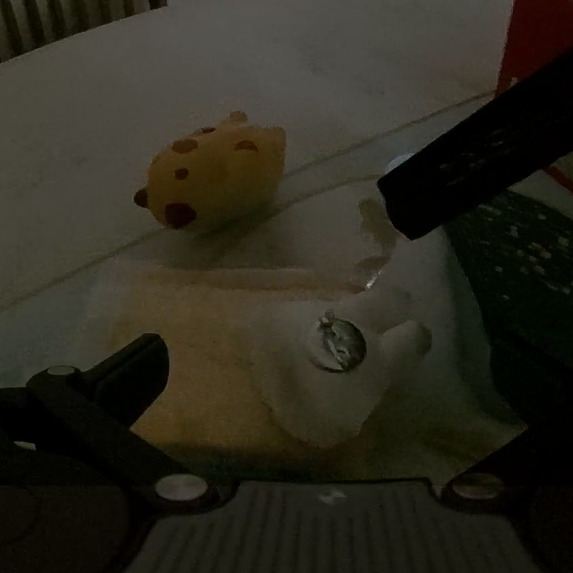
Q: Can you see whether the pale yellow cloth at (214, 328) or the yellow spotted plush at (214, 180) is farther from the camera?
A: the yellow spotted plush
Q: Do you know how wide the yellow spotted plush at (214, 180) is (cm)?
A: 4.6cm
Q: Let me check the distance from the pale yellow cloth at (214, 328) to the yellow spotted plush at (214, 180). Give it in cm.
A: 6.8cm
